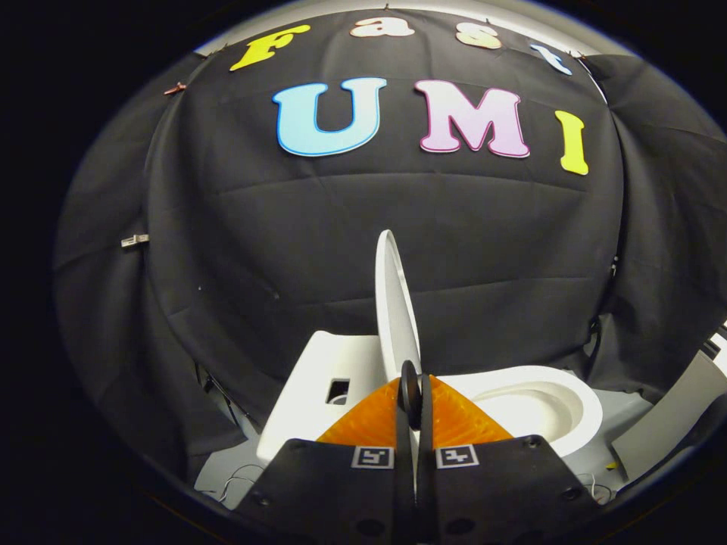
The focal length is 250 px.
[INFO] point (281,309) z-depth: 74 centimetres
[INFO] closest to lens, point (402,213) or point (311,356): point (311,356)
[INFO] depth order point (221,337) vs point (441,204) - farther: point (221,337)
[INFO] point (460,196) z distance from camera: 65 centimetres
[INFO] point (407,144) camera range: 60 centimetres
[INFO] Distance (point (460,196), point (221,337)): 96 centimetres
